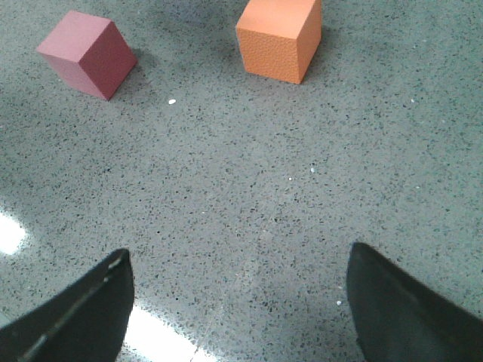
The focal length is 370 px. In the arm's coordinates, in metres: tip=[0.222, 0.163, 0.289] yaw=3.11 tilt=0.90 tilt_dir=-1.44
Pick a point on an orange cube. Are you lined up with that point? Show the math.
Orange cube: pixel (279, 39)
Going straight down, the gripper lands at: (301, 338)
Offset right in the image ≈ 0.010 m, after correcting for the viewing angle (in raw pixels, the point is left of the landing spot)
Offset up in the image ≈ 0.234 m
Image right, in the arm's axes = (cos(yaw), sin(yaw)) = (cos(3.11), sin(3.11)) = (-1.000, 0.032)
Image up, in the arm's axes = (-sin(yaw), cos(yaw)) = (-0.032, -1.000)
Move = offset right × image right + offset up × image up = 0.010 × (-1.000, 0.032) + 0.234 × (-0.032, -1.000) = (-0.017, -0.234) m
Target = tip + move = (0.222, 0.163) + (-0.017, -0.234) = (0.205, -0.071) m
Distance to move = √((-0.017)² + (-0.234)²) = 0.235 m
Lined up (within 0.02 m)? 0.235 ≥ 0.02, so no
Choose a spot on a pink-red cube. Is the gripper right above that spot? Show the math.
Pink-red cube: pixel (87, 55)
Going straight down, the gripper lands at: (301, 338)
Offset right in the image ≈ -0.175 m
Offset up in the image ≈ 0.253 m
Image right, in the arm's axes = (cos(yaw), sin(yaw)) = (cos(3.11), sin(3.11)) = (-1.000, 0.032)
Image up, in the arm's axes = (-sin(yaw), cos(yaw)) = (-0.032, -1.000)
Move = offset right × image right + offset up × image up = -0.175 × (-1.000, 0.032) + 0.253 × (-0.032, -1.000) = (0.167, -0.259) m
Target = tip + move = (0.222, 0.163) + (0.167, -0.259) = (0.389, -0.096) m
Distance to move = √(0.167² + (-0.259)²) = 0.308 m
Lined up (within 0.02 m)? 0.308 ≥ 0.02, so no
